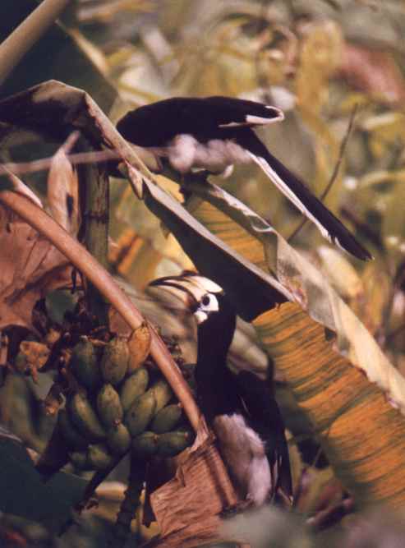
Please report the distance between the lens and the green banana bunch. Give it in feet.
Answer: Approximately 7.0 feet.
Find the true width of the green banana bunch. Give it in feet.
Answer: Approximately 0.7 feet.
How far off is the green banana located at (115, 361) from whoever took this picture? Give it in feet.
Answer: Approximately 7.0 feet.
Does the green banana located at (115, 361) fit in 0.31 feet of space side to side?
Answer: Yes.
